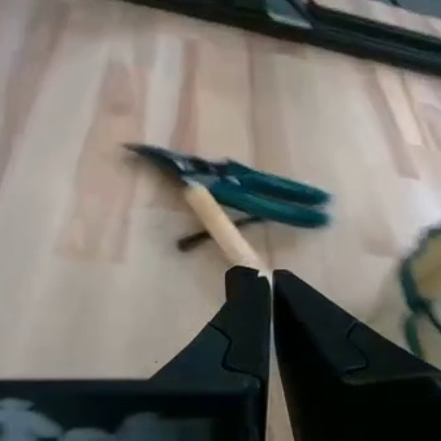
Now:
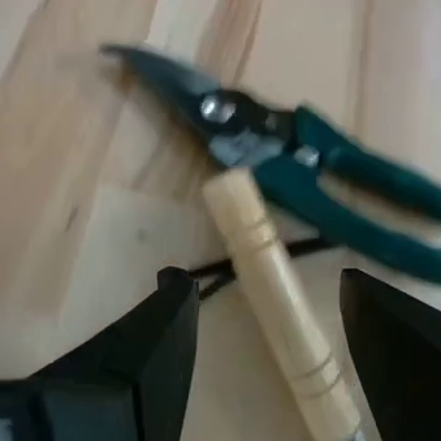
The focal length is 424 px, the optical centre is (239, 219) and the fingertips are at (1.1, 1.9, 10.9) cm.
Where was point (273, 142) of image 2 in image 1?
[215, 176]
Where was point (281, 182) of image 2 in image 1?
[224, 194]
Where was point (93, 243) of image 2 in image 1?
[135, 233]
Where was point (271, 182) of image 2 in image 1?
[218, 192]
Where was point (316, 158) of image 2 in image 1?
[238, 180]
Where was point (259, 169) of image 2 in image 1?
[211, 188]
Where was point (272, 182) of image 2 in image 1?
[219, 194]
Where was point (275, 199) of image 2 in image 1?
[222, 202]
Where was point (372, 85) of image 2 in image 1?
[262, 146]
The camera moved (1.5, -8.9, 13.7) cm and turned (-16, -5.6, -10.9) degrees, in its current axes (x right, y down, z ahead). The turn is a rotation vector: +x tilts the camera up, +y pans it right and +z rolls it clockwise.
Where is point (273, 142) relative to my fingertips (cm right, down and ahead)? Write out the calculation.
Match in image 1: (215, 176)
Lens distortion: small
Without the rotation = (215, 176) rotated by (16, 5.6, 10.9) degrees = (277, 50)
Disparity in y = 50 − 142 = -92 px
Pixels from centre = 50 − 219 = -169 px
Depth = (focal length × move down − pixels from centre × move ahead) / disparity = (424 × (-8.9) − (-169) × 13.7) / (-92) = (-3773.6 − (-2315.3)) / (-92) = -1458.3 / (-92) = 15.9 cm
Right of the camera = (x − centre x) × depth / focal length = (273 − 239) × 15.9 / 424 = 1.3 cm
Down from the camera = (y − centre y) × depth / focal length = (142 − 219) × 15.9 / 424 = -2.9 cm
Offset = (right, down, depth) − fingertips = (1.3, -2.9, 15.9) − (1.1, 1.9, 10.9) = (0.2, -4.8, 5.0) cm
Would the fingertips close on that exact spot? no
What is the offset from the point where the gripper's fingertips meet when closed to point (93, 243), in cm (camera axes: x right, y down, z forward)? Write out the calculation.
Match in image 1: (135, 233)
Lens distortion: small
Without the rotation = (135, 233) rotated by (16, 5.6, 10.9) degrees = (186, 97)
Disparity in y = 97 − 243 = -146 px
Pixels from centre = 97 − 219 = -122 px
Depth = (focal length × move down − pixels from centre × move ahead) / disparity = (424 × (-8.9) − (-122) × 13.7) / (-146) = (-3773.6 − (-1671.4)) / (-146) = -2102.2 / (-146) = 14.4 cm
Right of the camera = (x − centre x) × depth / focal length = (93 − 239) × 14.4 / 424 = -5.0 cm
Down from the camera = (y − centre y) × depth / focal length = (243 − 219) × 14.4 / 424 = 0.8 cm
Offset = (right, down, depth) − fingertips = (-5.0, 0.8, 14.4) − (1.1, 1.9, 10.9) = (-6.1, -1.1, 3.5) cm
Would the fingertips close on that exact spot? no
